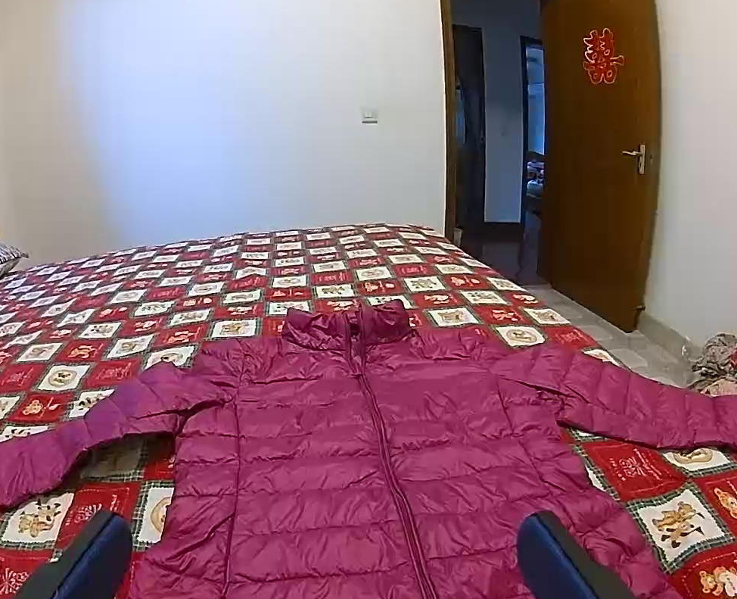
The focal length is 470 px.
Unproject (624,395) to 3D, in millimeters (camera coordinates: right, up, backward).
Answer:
(344, -113, -545)

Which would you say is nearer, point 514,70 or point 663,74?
point 663,74

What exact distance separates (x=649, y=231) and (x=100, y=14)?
3.101 m

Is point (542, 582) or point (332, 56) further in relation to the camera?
point (332, 56)

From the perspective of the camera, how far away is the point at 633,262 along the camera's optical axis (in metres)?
2.256

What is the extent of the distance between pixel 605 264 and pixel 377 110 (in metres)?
1.545

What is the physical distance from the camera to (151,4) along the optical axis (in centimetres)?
192.0

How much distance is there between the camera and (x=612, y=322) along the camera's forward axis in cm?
245.9

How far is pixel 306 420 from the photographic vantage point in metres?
0.513

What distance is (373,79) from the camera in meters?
2.356

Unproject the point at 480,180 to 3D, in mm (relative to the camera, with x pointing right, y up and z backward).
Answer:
(1077, 1157, -4291)

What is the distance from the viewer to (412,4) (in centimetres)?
225.1

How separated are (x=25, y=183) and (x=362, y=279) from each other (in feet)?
7.102

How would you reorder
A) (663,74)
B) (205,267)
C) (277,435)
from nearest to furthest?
(277,435), (205,267), (663,74)

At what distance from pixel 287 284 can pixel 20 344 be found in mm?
606

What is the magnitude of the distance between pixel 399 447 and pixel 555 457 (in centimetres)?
16.5

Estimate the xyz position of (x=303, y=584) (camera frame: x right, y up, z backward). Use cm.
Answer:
(-4.6, -21.2, -29.9)

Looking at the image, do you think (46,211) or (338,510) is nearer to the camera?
(338,510)

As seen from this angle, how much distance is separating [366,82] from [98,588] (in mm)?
2599

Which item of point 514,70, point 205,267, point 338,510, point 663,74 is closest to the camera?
point 338,510

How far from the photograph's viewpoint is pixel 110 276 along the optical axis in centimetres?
121.5

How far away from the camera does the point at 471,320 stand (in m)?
0.824

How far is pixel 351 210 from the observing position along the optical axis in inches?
100.13
